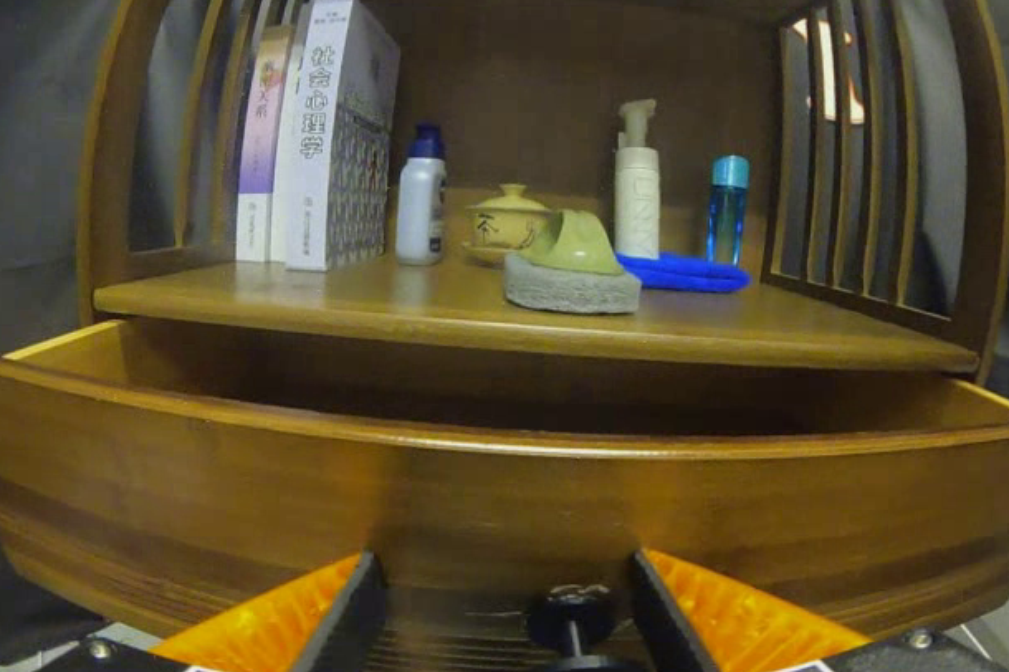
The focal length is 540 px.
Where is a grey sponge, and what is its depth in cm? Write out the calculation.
Location: (546, 288)
Endpoints: (504, 277), (638, 299)
Span in pixels = √((638 − 504)² + (299 − 277)²) = 136 px
Physical span ≈ 7.4 cm
Depth = focal length × physical span / span in pixels = 540 × 7.4 / 136 = 29.4 cm
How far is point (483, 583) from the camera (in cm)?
14.8
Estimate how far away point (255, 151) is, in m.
0.387
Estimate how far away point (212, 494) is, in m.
0.144
